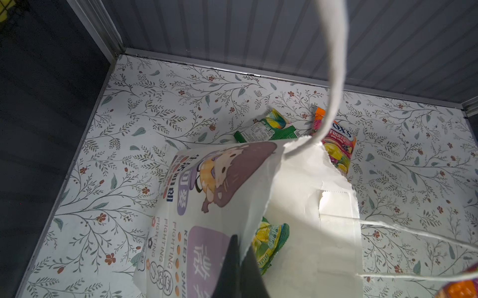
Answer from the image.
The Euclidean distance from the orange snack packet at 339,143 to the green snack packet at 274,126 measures 16.7 centimetres.
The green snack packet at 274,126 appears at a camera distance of 41.9 centimetres.
